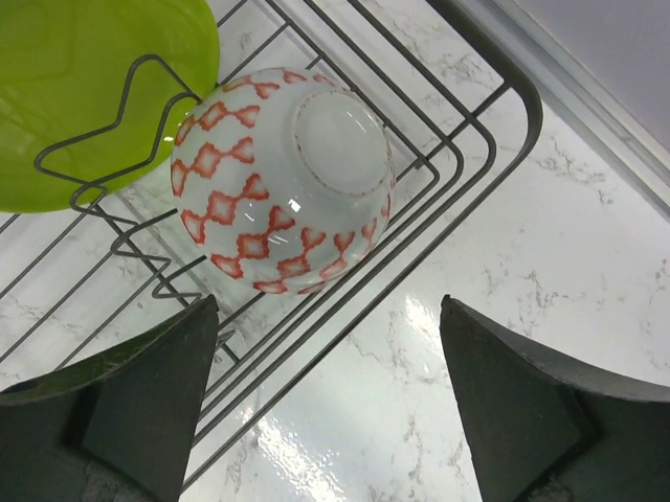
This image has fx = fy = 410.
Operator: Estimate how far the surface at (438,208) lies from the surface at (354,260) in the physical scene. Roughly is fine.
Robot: About 10 cm.
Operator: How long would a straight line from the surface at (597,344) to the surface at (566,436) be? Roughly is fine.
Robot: About 23 cm.
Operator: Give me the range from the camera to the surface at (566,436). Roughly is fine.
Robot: About 7 cm.
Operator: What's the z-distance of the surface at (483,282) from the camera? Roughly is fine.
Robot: About 27 cm.
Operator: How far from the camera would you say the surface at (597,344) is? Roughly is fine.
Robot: About 26 cm.
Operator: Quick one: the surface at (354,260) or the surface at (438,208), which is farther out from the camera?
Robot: The surface at (438,208).
